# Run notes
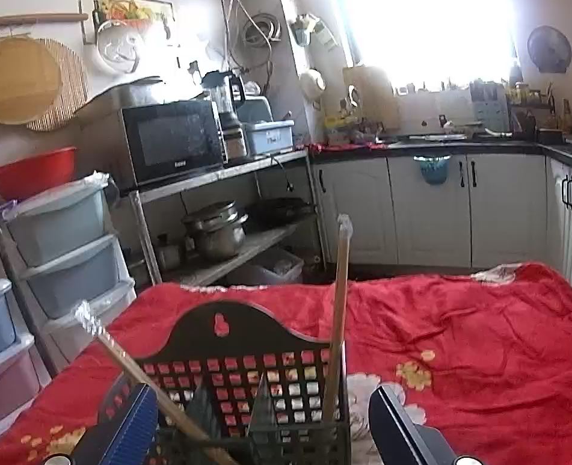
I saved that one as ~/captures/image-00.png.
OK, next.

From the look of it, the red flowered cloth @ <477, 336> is 39 centimetres from the camera.
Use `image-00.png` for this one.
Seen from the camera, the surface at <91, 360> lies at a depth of 50 centimetres.
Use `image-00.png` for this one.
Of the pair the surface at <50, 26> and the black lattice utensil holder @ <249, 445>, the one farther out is the surface at <50, 26>.
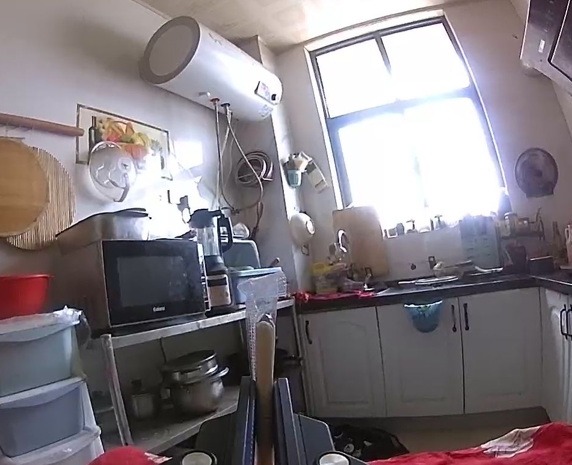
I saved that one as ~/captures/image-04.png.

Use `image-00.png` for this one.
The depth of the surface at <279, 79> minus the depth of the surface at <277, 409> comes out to 194 centimetres.
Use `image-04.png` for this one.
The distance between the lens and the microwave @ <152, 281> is 109 centimetres.
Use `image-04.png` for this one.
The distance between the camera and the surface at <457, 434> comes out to 146 centimetres.
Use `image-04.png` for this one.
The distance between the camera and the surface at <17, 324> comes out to 68 centimetres.
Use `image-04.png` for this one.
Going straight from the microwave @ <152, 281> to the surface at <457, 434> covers 154 centimetres.
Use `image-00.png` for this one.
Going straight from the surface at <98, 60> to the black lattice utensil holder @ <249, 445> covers 160 centimetres.
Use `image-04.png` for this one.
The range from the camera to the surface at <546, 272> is 141 centimetres.
